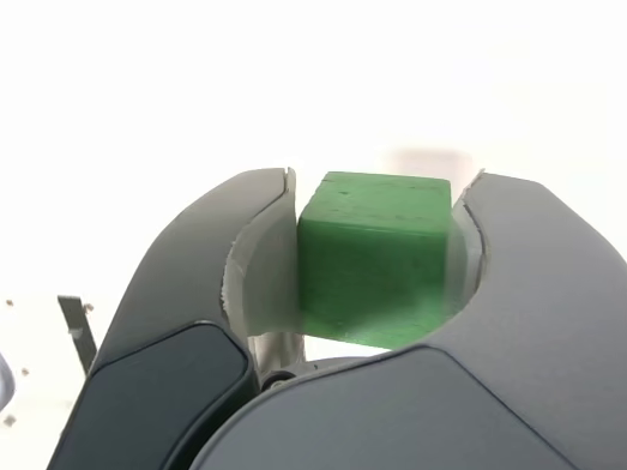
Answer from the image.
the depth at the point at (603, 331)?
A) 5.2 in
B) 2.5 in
B)
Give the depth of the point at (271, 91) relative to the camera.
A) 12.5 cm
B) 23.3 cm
B)
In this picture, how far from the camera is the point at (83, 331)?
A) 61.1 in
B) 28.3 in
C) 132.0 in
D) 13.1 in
D)
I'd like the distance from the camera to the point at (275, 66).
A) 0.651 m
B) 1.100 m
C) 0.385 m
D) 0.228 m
D)
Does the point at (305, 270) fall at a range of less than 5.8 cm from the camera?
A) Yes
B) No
B)
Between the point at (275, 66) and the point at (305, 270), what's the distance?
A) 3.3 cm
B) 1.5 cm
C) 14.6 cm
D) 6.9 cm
C)
